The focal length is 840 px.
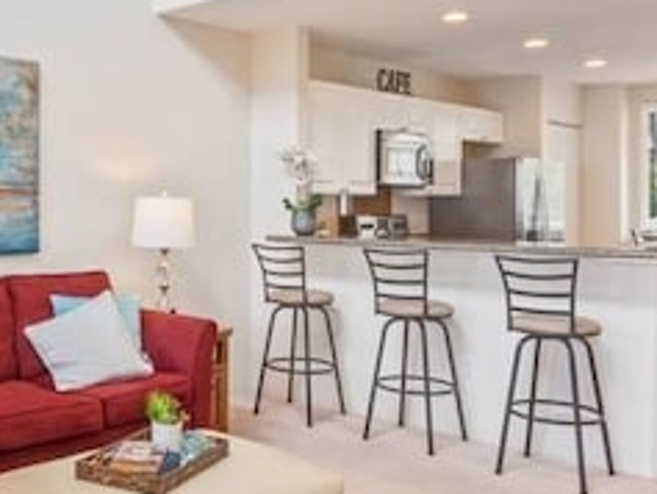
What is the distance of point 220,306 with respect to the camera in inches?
206

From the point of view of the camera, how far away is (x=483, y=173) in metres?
6.94

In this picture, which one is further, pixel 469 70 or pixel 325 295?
pixel 469 70

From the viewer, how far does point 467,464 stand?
430 centimetres

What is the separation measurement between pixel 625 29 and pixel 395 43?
132 centimetres

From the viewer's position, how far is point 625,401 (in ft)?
14.5

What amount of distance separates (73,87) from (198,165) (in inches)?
40.3

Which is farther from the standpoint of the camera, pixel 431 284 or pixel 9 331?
pixel 431 284

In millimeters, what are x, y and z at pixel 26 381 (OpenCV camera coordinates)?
(-1357, 612, 3635)

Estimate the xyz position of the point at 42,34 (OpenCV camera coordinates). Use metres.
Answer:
(-1.45, -1.09, 4.06)

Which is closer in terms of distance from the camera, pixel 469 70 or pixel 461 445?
pixel 461 445

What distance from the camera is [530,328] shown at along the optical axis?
4.22 m

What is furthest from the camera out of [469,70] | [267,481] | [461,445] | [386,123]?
[469,70]

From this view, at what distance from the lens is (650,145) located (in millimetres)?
8551

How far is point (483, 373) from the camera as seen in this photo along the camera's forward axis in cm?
474

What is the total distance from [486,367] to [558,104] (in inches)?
153

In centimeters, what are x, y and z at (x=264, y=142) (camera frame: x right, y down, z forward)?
(-42, -67, 538)

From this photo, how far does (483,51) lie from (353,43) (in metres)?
1.03

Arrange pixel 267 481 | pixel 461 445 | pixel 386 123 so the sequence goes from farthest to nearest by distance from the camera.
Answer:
pixel 386 123 > pixel 461 445 > pixel 267 481

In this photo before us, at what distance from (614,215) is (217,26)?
474cm

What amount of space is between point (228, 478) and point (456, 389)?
241cm

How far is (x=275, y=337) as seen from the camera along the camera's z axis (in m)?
5.43

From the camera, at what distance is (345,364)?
5.13m
